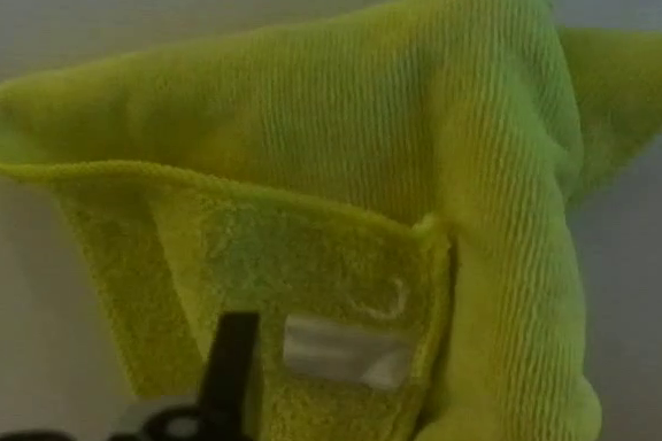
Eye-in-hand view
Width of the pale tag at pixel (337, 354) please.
1.9 centimetres

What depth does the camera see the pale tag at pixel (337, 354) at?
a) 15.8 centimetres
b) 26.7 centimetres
b

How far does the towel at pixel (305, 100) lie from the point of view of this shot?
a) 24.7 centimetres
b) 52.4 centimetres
a

